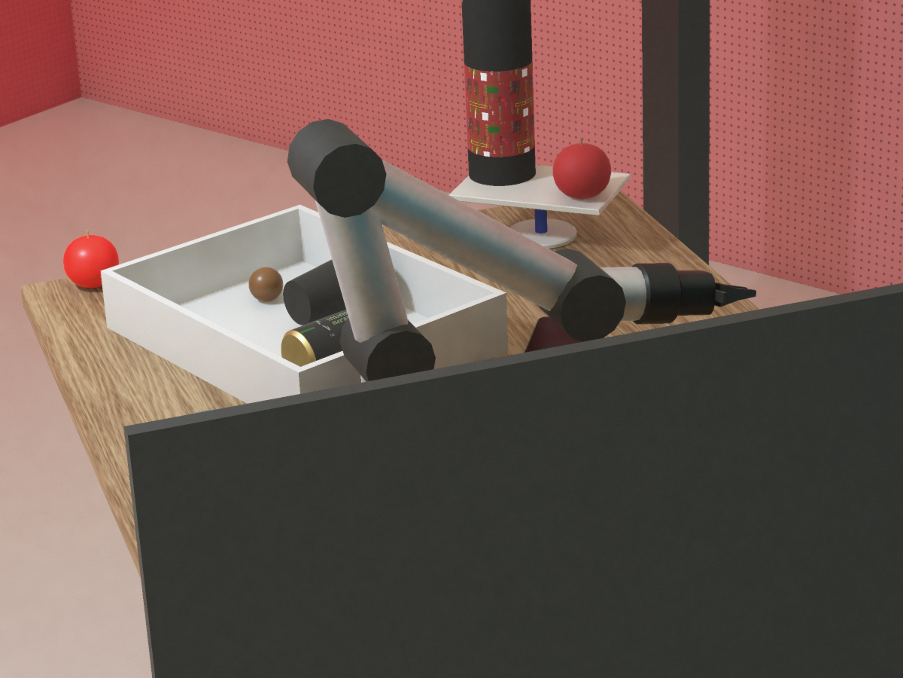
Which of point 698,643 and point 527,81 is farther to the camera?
point 527,81

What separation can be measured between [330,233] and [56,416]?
8.119 feet

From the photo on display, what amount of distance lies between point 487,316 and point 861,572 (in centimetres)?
51.6

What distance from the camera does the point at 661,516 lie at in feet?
7.885

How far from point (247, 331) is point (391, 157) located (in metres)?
3.144

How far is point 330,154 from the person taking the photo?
2326 mm

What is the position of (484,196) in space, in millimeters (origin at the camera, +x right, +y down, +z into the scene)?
(42, -183, 2972)

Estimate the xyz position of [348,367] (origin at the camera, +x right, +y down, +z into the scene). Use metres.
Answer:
(-0.113, 0.031, 2.561)

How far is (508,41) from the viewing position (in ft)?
9.591

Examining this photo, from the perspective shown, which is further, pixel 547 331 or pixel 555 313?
pixel 547 331

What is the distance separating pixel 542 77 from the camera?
548.4 centimetres

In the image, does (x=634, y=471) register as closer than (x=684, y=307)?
Yes

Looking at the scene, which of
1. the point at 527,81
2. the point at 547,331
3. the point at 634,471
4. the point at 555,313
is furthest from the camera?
the point at 527,81

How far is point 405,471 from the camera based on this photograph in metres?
2.282

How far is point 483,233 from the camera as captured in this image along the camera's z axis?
96.47 inches

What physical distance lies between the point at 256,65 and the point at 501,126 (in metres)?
3.220

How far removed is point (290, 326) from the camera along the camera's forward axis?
280.2 centimetres

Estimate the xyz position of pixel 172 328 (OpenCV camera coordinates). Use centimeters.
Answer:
(-32.5, -1.2, 270.3)

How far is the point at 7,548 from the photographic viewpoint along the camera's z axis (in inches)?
168.09

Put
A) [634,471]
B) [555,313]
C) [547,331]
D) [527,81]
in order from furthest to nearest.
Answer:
1. [527,81]
2. [547,331]
3. [555,313]
4. [634,471]

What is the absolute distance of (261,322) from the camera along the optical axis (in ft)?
9.237

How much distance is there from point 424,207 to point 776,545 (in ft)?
1.702

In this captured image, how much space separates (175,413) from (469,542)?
0.440 m
